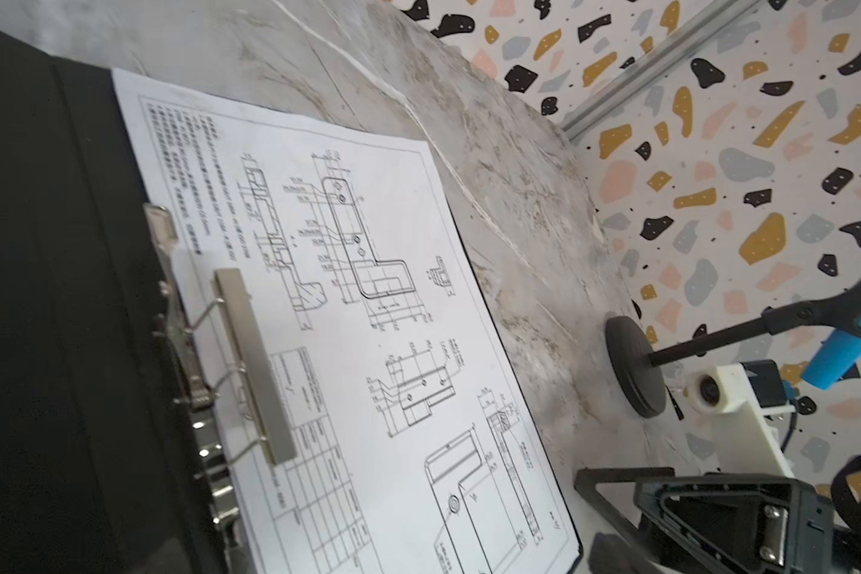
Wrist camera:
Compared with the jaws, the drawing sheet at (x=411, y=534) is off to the right.
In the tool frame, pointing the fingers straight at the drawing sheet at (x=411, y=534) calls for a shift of 12 mm to the right and 79 mm down.
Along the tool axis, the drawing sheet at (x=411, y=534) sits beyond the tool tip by 71 mm.
